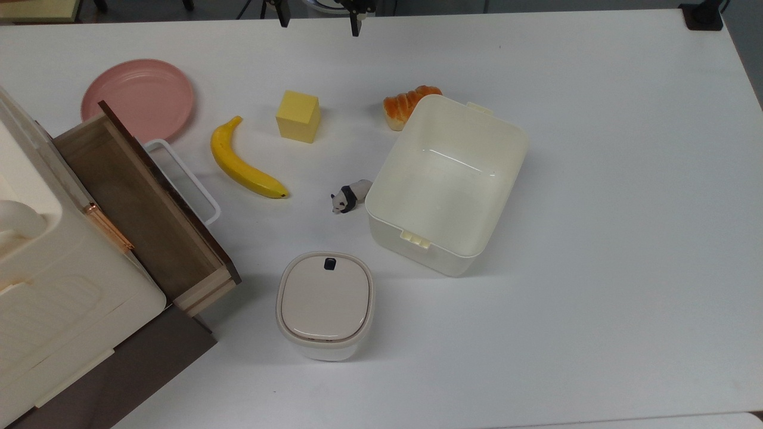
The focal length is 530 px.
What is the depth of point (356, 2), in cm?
61.8
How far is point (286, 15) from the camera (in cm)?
66.4
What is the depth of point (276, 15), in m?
0.66
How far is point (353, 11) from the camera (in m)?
0.62
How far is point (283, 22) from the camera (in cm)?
66.7
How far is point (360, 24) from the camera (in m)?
0.65
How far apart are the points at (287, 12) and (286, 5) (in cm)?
0.9
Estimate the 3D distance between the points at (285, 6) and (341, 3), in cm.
8.9
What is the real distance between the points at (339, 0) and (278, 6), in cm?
8.7
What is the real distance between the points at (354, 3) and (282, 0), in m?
0.09
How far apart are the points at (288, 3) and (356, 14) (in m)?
0.10
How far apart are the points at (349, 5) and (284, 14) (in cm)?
9.4
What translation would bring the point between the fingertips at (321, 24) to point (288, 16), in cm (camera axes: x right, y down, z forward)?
-4.2, -1.1, 0.2
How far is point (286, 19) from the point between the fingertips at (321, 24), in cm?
4.4
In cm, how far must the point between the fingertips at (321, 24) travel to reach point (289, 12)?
4.4
